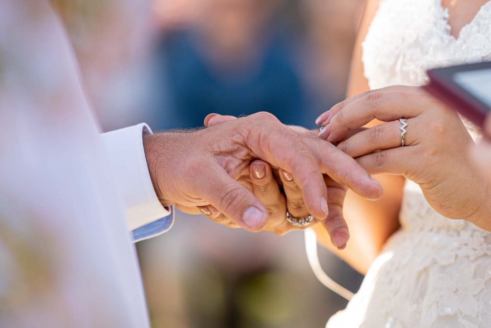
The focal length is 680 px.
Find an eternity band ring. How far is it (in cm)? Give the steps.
Location: (299, 220)
Endpoints: (286, 218), (311, 222)
Size in the image = sqrt((311 - 286)^2 + (222 - 218)^2) = 25 px
Actual size ≈ 2.1 cm
Distance = focal length * actual size / size in the image = 680 * 2.1 / 25 = 57.1 cm
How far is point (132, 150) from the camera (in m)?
0.533
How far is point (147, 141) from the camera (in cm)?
54.0
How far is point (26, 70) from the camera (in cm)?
33.3
